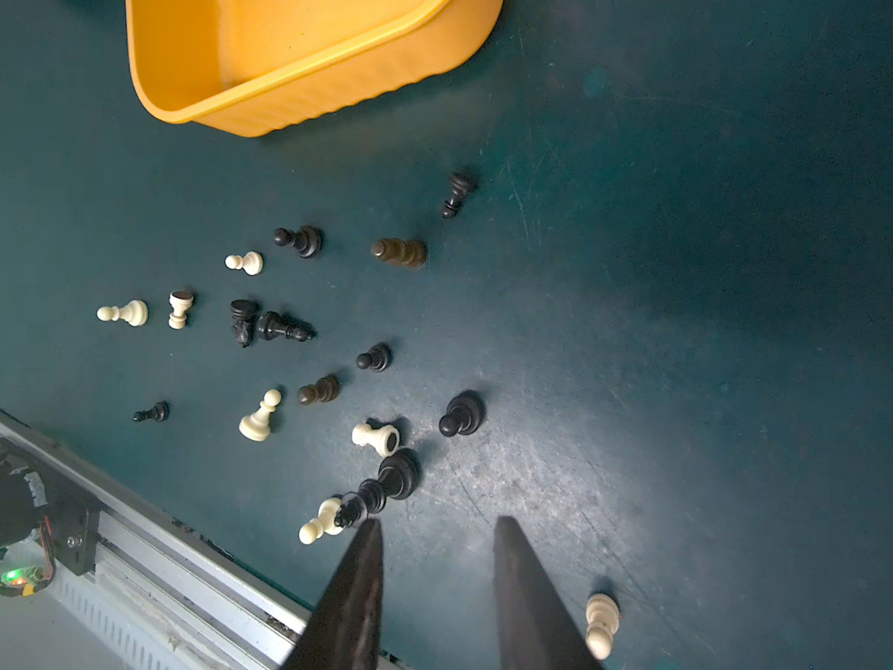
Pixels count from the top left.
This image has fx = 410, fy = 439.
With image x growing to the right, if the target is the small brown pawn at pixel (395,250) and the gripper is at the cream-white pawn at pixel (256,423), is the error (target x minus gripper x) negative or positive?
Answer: positive
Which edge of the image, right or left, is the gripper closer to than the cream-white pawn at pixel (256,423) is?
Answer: right
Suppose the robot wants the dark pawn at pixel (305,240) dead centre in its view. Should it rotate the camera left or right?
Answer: left
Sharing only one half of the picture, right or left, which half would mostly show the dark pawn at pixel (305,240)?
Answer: left
